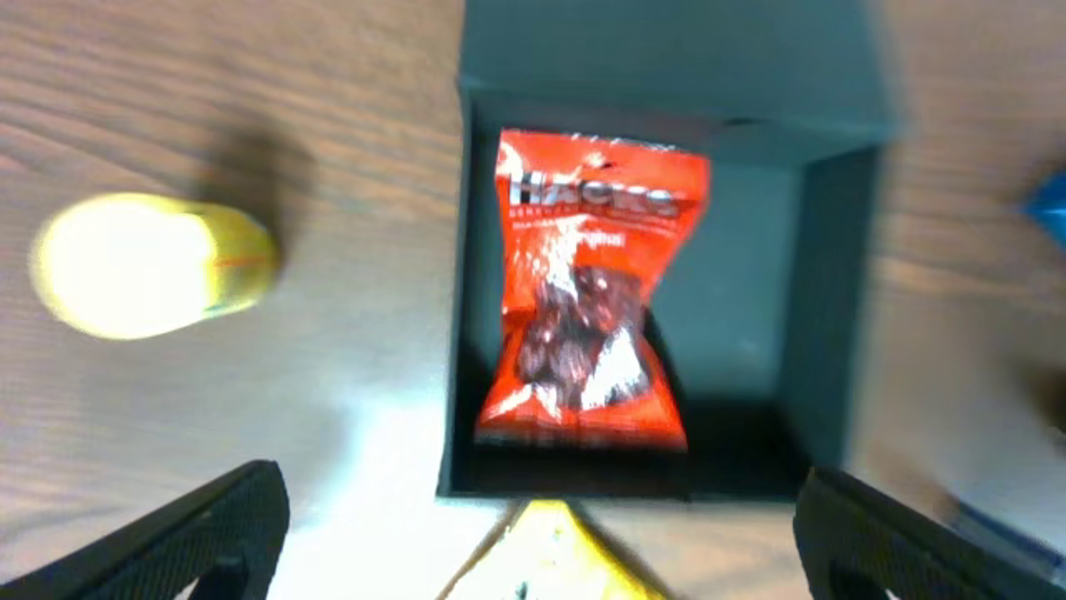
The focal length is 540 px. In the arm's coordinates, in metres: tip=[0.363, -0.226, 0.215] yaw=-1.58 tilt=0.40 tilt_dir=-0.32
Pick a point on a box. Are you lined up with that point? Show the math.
Box: pixel (742, 82)
Where the gripper would land: (486, 330)
Gap right in the image ≈ 0.108 m
Gap up in the image ≈ 0.119 m
Image right, in the arm's axes = (cos(yaw), sin(yaw)) = (cos(-1.58), sin(-1.58)) = (-0.009, -1.000)
Image up, in the arm's axes = (-sin(yaw), cos(yaw)) = (1.000, -0.009)
Move = gap right × image right + gap up × image up = 0.108 × (-0.009, -1.000) + 0.119 × (1.000, -0.009) = (0.118, -0.109) m
Target = tip + move = (0.363, -0.226) + (0.118, -0.109) = (0.481, -0.335) m
Distance to move = √(0.118² + (-0.109)²) = 0.161 m
Lined up (within 0.02 m)? 0.161 ≥ 0.02, so no
